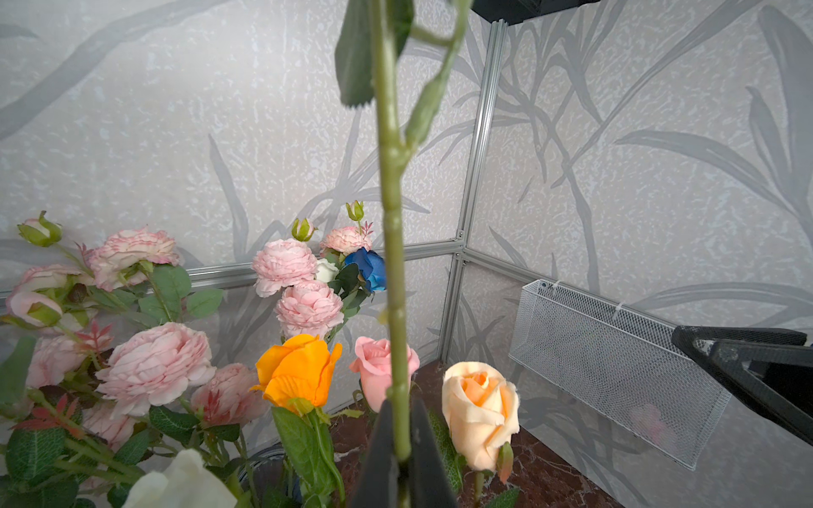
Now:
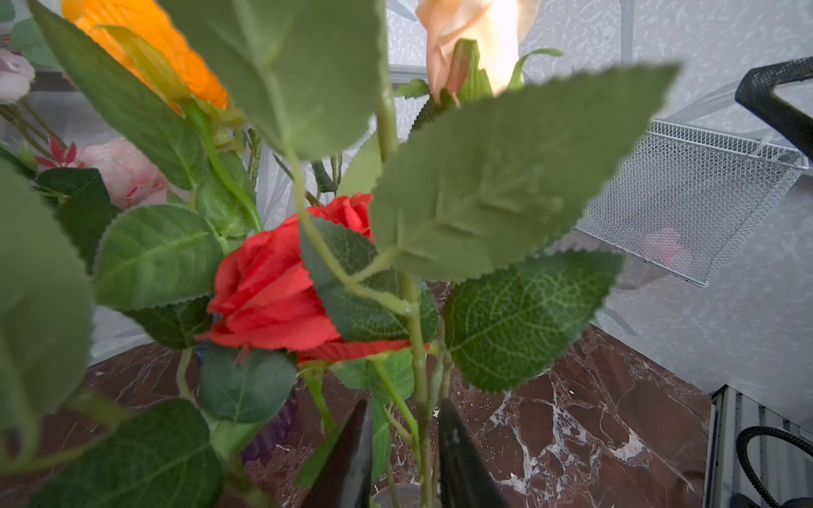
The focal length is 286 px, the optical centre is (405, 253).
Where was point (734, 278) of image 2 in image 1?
[724, 456]
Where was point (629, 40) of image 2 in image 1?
[592, 244]
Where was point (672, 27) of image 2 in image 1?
[621, 241]
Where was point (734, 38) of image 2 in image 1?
[667, 257]
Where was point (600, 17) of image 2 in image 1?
[568, 225]
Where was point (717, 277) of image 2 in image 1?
[708, 453]
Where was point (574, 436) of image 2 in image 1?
out of view
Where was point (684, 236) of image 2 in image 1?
[666, 411]
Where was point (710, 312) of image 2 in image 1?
[713, 490]
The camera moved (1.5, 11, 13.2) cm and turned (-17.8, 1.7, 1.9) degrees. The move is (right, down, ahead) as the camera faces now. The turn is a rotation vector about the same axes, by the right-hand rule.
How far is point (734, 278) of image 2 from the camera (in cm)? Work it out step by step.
In image 1: (724, 456)
Lens distortion: small, but non-square pixels can throw off triangulation
Depth ≈ 48.2 cm
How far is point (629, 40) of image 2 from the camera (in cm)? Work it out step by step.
In image 1: (592, 244)
Lens distortion: small, but non-square pixels can throw off triangulation
Depth ≈ 49.1 cm
